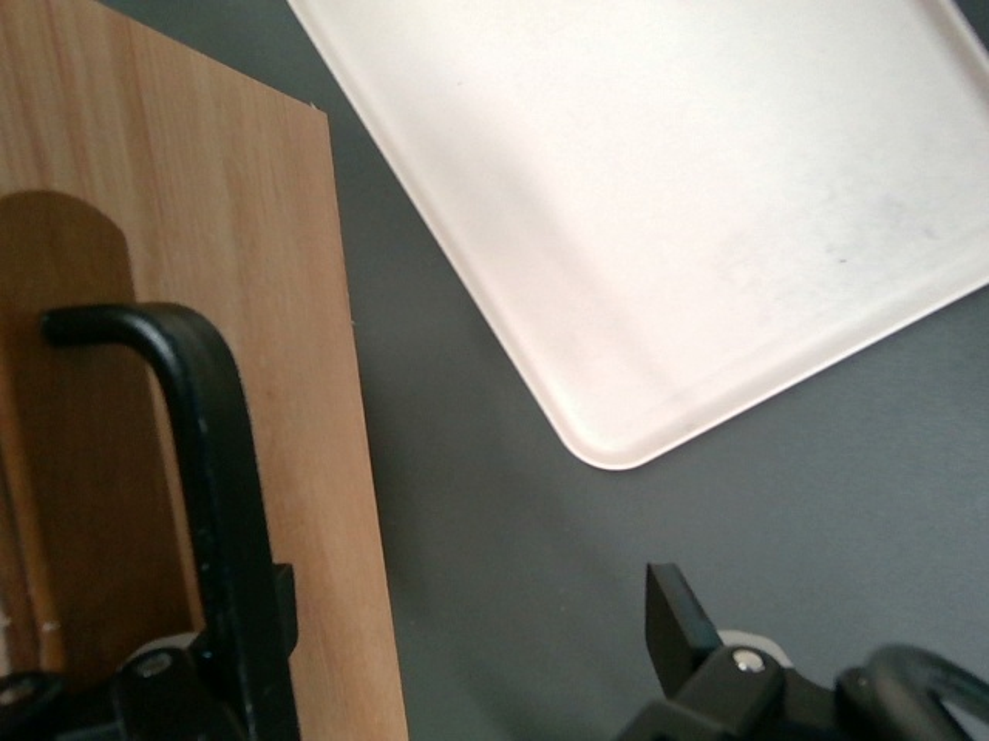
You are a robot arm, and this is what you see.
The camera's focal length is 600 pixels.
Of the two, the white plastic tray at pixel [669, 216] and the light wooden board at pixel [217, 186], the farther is the white plastic tray.
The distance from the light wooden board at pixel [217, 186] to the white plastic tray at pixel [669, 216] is 23.8cm.
